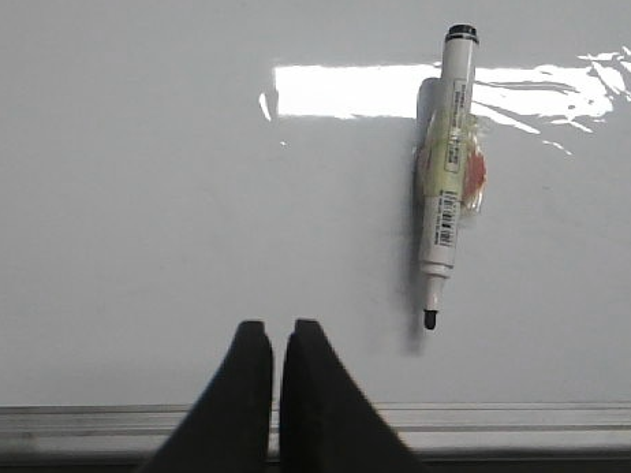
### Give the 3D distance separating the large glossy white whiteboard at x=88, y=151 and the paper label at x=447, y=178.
16.0 centimetres

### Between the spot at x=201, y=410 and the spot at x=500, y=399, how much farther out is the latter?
21.0 centimetres

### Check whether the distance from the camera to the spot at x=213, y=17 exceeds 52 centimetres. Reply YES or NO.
NO

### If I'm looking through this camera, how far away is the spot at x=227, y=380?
9.2 centimetres

